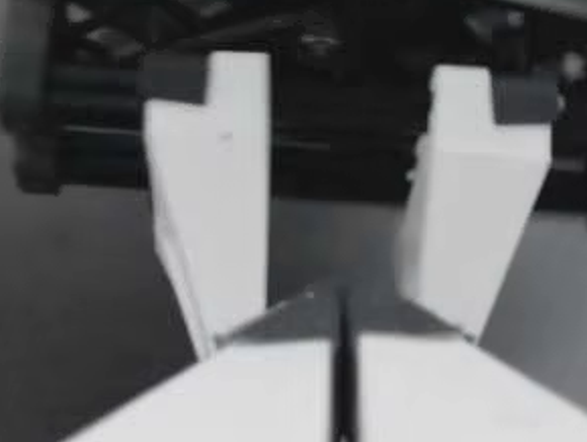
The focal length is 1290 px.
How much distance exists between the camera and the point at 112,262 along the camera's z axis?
0.376m

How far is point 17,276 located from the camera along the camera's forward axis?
37.1cm

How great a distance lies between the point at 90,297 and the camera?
367 millimetres

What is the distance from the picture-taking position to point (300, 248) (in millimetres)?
377

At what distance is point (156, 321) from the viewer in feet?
1.187
